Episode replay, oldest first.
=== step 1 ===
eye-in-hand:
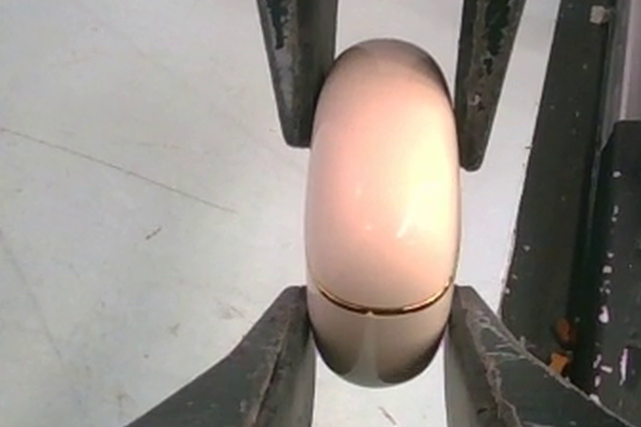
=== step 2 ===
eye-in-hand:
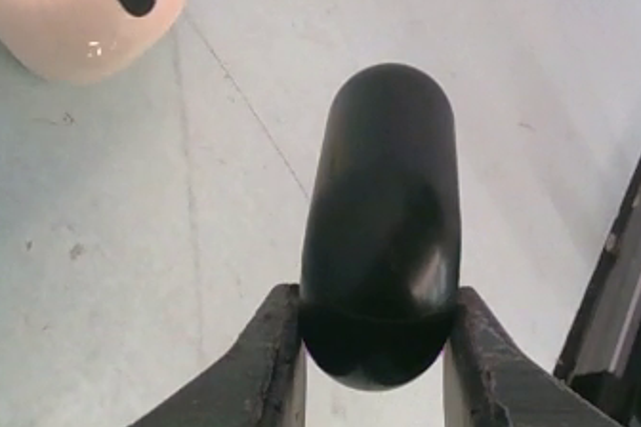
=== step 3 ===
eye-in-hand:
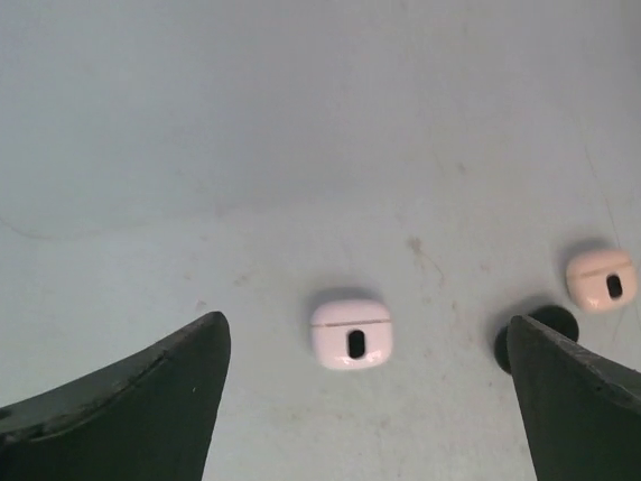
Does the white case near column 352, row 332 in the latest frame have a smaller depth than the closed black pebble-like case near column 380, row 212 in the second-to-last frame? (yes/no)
No.

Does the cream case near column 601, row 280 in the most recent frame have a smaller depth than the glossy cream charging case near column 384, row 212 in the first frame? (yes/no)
No.

